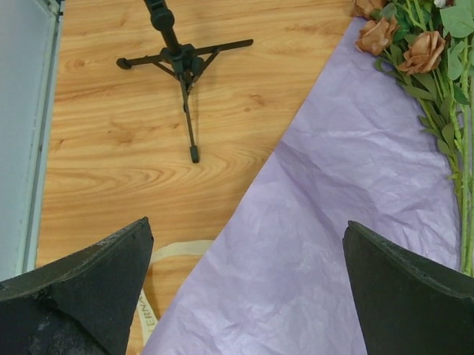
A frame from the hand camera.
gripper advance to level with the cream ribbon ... 110 mm.
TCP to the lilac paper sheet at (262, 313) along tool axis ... 24 mm.
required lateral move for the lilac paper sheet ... Right.
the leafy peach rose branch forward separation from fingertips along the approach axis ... 283 mm.
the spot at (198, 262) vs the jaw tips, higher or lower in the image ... Lower.
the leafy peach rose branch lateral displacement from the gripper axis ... Right by 203 mm.
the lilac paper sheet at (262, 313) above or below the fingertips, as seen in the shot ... Below.
